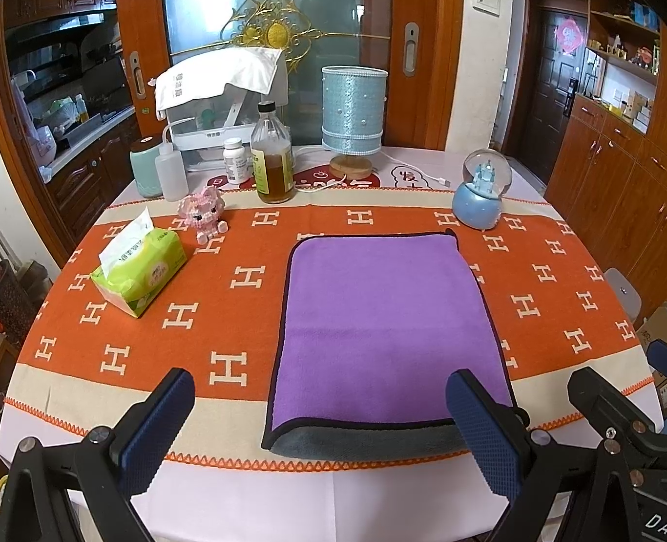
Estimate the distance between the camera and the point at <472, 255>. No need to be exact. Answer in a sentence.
From the lens, the point at <472, 255> is about 48 cm away.
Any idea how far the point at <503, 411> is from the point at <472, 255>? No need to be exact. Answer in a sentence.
The straight-line distance between the point at <503, 411> and the point at <472, 255> is 45 cm.
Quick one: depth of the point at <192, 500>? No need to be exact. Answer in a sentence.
The point at <192, 500> has a depth from the camera of 21 cm.
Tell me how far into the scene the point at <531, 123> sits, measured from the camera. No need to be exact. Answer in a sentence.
In this image, the depth of the point at <531, 123> is roughly 243 cm.
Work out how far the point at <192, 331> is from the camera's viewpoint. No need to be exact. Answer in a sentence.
From the viewpoint of this photo, the point at <192, 331> is 36 cm away.
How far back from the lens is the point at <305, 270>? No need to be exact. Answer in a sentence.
In this image, the depth of the point at <305, 270> is roughly 44 cm.
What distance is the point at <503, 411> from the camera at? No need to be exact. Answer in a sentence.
The distance from the camera to the point at <503, 411> is 8 cm.
